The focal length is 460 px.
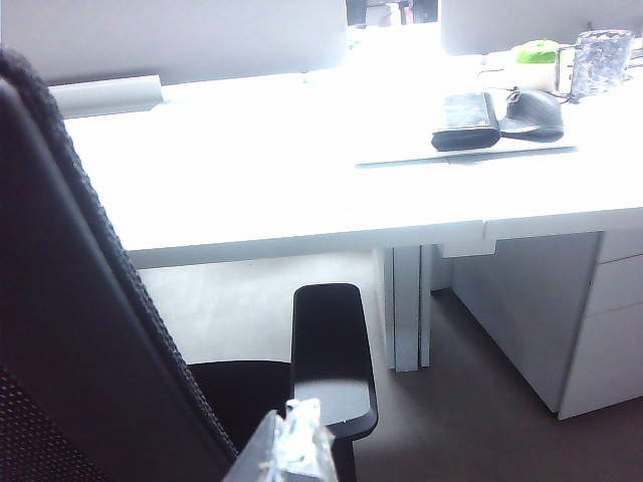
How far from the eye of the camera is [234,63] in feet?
3.497

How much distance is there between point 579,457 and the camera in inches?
40.97

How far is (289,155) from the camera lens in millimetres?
682

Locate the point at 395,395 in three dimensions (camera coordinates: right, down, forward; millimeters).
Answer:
(181, 414, 1217)

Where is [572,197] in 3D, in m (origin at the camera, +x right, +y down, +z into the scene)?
(0.270, -0.047, 0.506)

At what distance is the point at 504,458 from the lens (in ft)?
3.437

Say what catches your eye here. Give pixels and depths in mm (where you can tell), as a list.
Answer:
- glass mug [602, 51]
- black wallet [464, 123]: 615 mm
- white drawer cabinet [563, 312]
- mouse [532, 112]: 681 mm
- white table leg [407, 306]

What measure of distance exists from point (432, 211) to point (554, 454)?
2.817ft

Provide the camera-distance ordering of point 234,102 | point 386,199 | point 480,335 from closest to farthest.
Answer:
point 386,199, point 234,102, point 480,335

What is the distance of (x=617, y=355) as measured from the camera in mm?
1033

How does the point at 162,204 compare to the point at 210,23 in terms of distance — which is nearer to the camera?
the point at 162,204

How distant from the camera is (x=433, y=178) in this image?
0.573 metres

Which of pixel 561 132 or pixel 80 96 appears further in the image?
pixel 80 96

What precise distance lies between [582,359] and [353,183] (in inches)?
30.32

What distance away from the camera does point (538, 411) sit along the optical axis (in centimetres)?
114.9

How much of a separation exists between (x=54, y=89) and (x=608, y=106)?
42.79 inches

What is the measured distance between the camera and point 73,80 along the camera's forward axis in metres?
1.035

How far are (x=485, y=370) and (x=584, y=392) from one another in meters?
0.253
